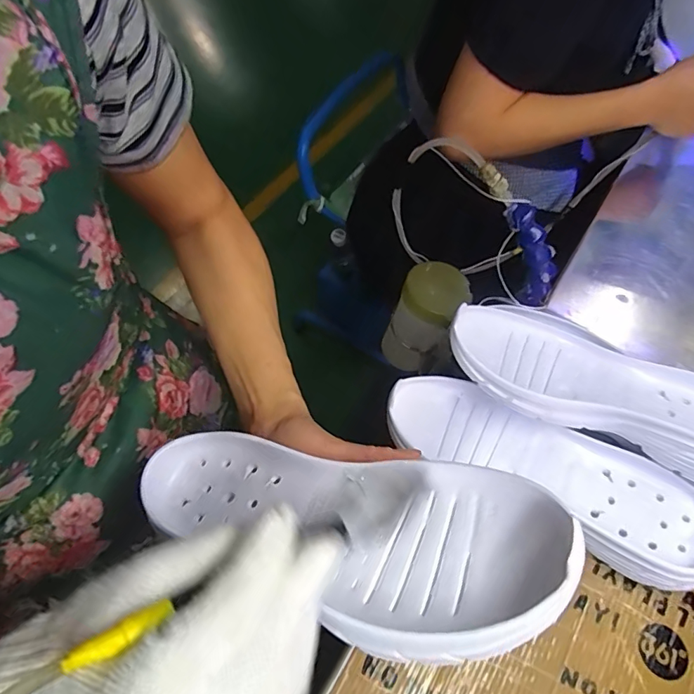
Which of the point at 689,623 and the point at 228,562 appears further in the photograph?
the point at 689,623

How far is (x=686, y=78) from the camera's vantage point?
1.681 feet

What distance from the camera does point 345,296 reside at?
1.138 m

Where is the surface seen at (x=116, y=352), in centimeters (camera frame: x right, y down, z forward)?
(-16.3, 0.4, 33.7)

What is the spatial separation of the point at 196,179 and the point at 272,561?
11.55 inches

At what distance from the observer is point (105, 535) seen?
1.148 ft

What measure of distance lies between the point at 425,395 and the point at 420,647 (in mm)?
231

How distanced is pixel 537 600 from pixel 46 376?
244 millimetres

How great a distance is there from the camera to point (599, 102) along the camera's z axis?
0.509m

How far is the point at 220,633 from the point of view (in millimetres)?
174

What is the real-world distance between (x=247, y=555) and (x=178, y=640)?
37mm

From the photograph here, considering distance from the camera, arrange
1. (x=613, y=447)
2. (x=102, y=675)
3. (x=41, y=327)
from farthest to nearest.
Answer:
(x=613, y=447) → (x=41, y=327) → (x=102, y=675)

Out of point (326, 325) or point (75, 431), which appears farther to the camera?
point (326, 325)

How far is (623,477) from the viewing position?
14.95 inches

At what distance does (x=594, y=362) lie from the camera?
41.5 centimetres

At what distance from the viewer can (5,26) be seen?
0.154 metres

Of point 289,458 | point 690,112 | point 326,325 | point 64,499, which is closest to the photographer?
point 289,458

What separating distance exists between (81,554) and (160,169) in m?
0.284

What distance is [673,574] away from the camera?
0.331 meters

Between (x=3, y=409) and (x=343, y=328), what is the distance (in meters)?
0.998

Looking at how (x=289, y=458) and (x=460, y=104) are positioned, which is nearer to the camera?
(x=289, y=458)

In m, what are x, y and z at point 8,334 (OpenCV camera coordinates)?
(-0.146, -0.006, 0.206)

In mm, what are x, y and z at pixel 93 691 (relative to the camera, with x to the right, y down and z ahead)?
(-87, 119, 164)
